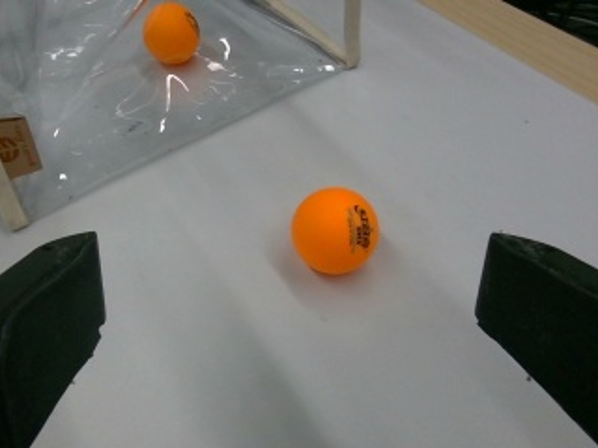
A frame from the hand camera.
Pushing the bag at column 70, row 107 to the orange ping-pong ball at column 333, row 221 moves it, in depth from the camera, closer
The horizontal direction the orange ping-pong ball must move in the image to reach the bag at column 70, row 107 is left.
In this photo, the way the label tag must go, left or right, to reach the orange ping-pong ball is right.
